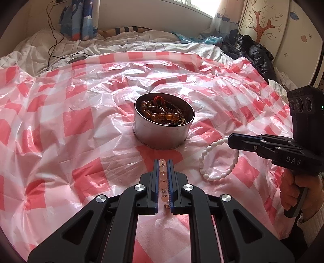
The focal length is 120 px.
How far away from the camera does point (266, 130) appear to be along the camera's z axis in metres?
0.263

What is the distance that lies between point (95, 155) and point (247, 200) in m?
0.237

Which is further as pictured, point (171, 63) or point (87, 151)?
point (171, 63)

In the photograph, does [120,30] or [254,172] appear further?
[120,30]

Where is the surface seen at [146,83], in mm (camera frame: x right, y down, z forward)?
(-39, -131, 320)

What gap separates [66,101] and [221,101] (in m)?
0.374

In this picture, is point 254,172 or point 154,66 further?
point 154,66

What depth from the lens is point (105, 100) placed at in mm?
229

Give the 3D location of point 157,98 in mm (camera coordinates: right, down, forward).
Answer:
(-6, -58, 210)

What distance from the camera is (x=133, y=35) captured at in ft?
2.042

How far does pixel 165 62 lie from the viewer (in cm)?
43.6

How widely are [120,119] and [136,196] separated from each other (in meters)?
0.166

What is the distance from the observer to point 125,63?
1.194 ft

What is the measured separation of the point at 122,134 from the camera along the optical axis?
190 mm

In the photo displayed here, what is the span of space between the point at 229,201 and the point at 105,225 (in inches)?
3.00

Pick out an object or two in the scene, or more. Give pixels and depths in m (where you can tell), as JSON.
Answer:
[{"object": "black cable", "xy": [52, 36]}, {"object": "pale pink bead bracelet", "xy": [162, 174]}, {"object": "round metal tin", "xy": [162, 133], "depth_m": 0.170}, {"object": "red cord", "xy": [157, 98]}]

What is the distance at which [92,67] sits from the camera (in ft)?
1.079

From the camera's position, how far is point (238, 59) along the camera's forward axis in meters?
0.637
